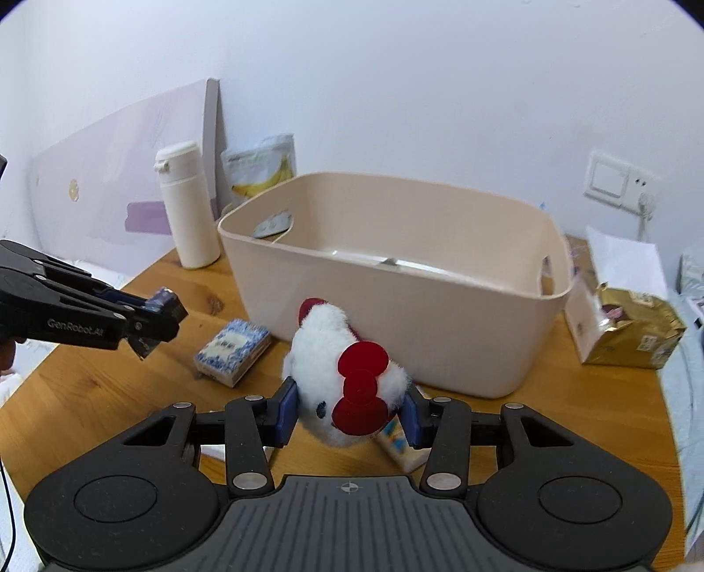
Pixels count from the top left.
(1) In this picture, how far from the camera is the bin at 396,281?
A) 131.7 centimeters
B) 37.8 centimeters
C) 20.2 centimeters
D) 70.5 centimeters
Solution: C) 20.2 centimeters
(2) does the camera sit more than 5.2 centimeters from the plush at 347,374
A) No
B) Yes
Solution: B) Yes
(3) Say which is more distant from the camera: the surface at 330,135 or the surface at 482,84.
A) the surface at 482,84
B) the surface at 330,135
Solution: B) the surface at 330,135
